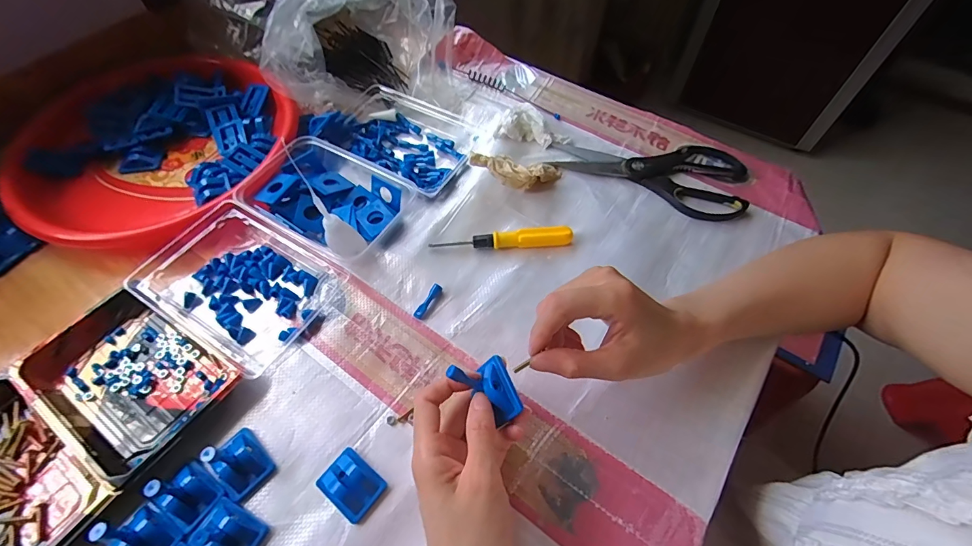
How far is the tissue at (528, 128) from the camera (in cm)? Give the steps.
Opposite edges: (498, 120), (569, 140)
Real size across the line of sight ≈ 8.9 cm
Size in the image = sqrt((569 - 498)^2 + (140 - 120)^2) = 74 px
Focal length ≈ 420 px
Distance = focal length * real size / size in the image = 420 * 8.9 / 74 = 50.5 cm
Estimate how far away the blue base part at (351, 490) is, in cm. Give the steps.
Opposite edges: (330, 465), (372, 506)
Real size across the line of sight ≈ 4.4 cm
Size in the image = sqrt((372 - 330)^2 + (506 - 465)^2) = 59 px
Distance = focal length * real size / size in the image = 420 * 4.4 / 59 = 31.3 cm
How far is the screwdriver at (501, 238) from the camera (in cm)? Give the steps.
Opposite edges: (428, 244), (573, 235)
Real size across the line of sight ≈ 14.6 cm
Size in the image = sqrt((573 - 428)^2 + (244 - 235)^2) = 145 px
Distance = focal length * real size / size in the image = 420 * 14.6 / 145 = 42.3 cm
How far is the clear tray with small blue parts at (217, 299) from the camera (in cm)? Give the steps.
Opposite edges: (176, 238), (304, 332)
Real size across the line of sight ≈ 15.0 cm
Size in the image = sqrt((304 - 176)^2 + (332 - 238)^2) = 159 px
Distance = focal length * real size / size in the image = 420 * 15.0 / 159 = 39.6 cm
